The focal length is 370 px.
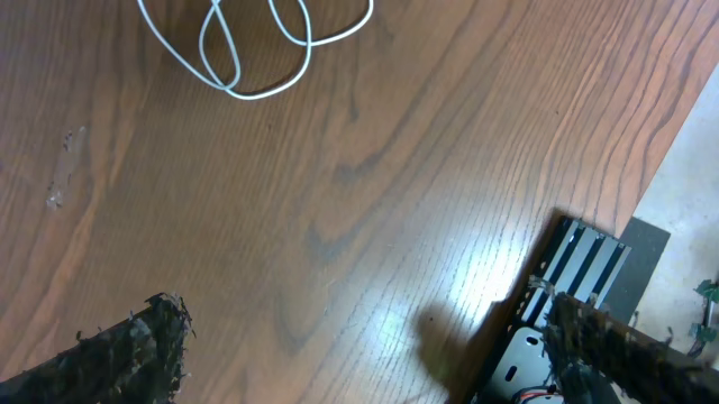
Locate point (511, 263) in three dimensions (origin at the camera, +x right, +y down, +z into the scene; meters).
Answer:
(0.147, 0.059, 0.343)

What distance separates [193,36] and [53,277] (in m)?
0.265

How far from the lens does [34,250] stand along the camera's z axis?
343 millimetres

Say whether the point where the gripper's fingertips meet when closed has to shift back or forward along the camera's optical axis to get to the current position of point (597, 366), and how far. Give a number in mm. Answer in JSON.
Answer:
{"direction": "back", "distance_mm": 19}

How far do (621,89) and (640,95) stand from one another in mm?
19

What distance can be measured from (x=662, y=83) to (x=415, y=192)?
244 mm

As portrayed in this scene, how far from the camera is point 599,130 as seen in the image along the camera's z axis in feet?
1.083

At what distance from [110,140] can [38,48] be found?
100 millimetres

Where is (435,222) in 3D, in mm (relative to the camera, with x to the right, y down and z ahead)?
(73, 21, 339)

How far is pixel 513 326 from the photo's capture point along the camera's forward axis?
0.332 metres

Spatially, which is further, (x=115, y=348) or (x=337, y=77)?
(x=337, y=77)

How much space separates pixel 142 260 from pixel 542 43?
0.418 meters

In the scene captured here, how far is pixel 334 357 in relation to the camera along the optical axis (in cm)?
35.3

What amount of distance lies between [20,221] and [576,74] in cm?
53.1

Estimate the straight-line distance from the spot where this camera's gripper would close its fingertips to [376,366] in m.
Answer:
0.289

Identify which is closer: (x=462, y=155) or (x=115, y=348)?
(x=115, y=348)

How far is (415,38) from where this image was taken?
0.321 m

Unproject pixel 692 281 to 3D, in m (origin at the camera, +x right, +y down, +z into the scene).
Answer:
(0.873, 0.209, 0.937)

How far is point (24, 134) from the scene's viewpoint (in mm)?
331

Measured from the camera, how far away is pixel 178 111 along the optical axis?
32.8cm

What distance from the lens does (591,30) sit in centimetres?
32.1

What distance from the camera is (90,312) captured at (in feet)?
1.144

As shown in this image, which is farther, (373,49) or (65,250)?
(65,250)

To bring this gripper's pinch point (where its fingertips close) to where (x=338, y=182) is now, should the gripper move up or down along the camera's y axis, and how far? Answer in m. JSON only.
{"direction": "up", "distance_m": 0.051}

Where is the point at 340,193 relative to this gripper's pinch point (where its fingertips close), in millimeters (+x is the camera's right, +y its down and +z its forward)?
(-14, -41, 241)
